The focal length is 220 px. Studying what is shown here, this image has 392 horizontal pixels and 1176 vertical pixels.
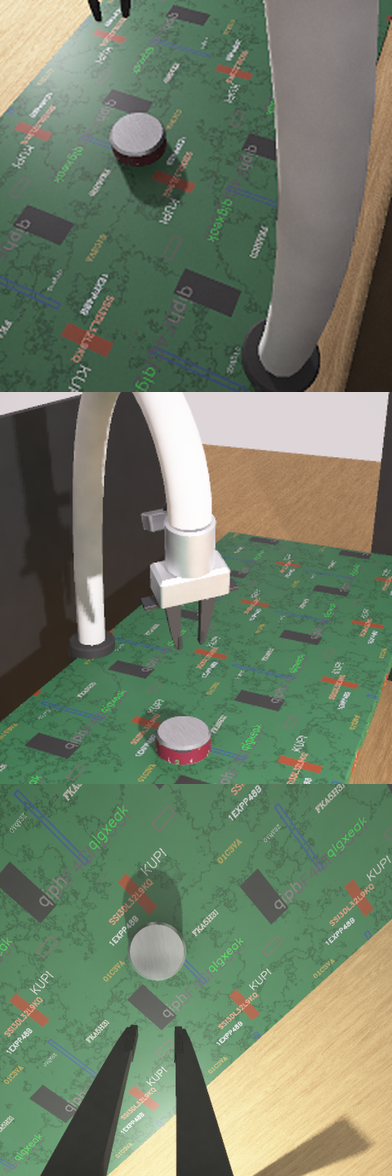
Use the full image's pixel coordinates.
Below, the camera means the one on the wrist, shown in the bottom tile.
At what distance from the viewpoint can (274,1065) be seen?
118.4 centimetres

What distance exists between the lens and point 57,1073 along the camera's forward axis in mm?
356

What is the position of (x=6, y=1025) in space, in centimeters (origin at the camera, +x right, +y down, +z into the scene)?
(-30.6, 7.3, 32.2)

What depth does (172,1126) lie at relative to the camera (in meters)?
1.154

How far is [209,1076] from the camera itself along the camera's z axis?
1.355 ft

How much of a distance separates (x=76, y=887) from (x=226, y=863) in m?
0.222

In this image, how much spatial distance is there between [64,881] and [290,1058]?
4.064ft

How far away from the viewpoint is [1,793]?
0.258m

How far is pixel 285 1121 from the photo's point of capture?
1.283 metres

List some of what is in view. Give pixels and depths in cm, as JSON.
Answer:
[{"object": "can", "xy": [156, 951], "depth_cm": 30.8}]

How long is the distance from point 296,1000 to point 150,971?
10.44 inches

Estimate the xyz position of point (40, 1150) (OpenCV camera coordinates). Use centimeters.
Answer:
(-29.3, 31.9, 38.2)

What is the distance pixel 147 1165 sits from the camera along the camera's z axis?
118.5cm

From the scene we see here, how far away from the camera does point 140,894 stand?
1.048ft
